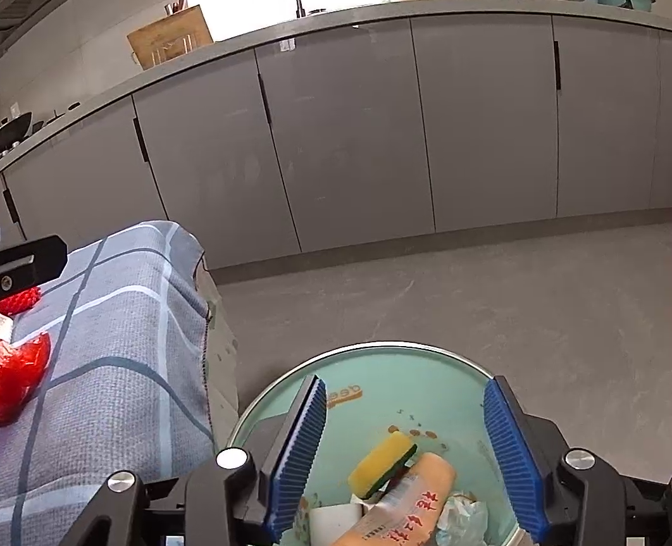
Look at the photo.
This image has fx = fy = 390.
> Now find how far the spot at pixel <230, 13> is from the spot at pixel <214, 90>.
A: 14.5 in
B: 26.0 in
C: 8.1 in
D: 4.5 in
B
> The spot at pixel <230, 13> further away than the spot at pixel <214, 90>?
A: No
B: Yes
B
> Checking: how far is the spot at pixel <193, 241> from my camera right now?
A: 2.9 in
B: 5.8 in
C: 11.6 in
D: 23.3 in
D
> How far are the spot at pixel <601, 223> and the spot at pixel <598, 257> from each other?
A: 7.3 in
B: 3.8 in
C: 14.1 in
A
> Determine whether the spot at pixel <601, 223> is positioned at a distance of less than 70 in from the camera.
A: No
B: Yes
B
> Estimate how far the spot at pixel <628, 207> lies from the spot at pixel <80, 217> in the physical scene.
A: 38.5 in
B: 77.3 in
B
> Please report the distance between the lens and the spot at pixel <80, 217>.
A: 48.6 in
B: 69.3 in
A
